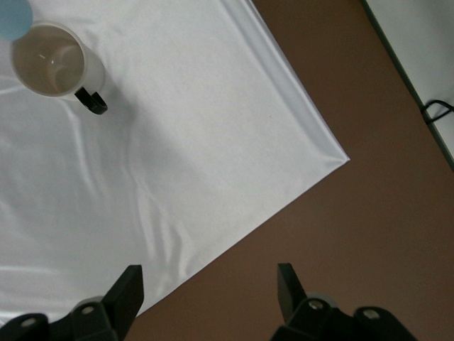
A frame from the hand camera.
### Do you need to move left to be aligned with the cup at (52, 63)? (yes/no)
yes

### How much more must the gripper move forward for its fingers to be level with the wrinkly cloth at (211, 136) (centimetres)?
32.3 centimetres

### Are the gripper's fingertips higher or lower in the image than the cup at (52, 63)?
lower

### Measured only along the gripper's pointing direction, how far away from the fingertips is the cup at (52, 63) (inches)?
11.4 inches

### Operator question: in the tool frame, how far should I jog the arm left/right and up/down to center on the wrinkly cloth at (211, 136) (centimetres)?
left: 1.5 centimetres, up: 8.3 centimetres

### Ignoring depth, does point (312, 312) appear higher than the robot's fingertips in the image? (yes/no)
no

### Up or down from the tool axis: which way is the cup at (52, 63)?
up

